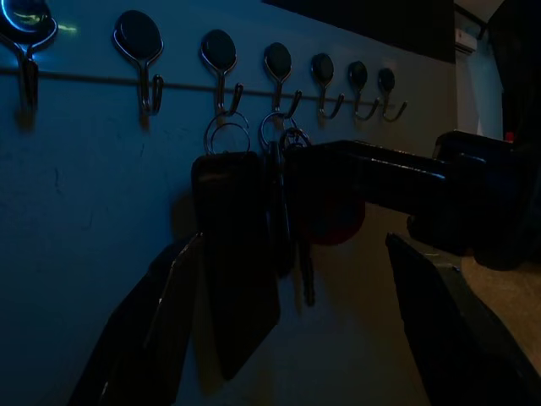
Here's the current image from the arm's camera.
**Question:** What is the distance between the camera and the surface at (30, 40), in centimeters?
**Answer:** around 10.2 centimeters

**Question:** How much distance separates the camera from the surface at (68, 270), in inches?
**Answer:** around 4.5 inches

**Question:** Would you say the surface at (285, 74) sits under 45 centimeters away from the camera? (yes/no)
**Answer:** yes

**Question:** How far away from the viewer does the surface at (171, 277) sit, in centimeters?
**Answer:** around 8.1 centimeters

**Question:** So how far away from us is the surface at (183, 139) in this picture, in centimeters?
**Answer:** around 14.5 centimeters

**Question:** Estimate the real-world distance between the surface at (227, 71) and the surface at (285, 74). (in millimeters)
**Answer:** around 42 millimeters

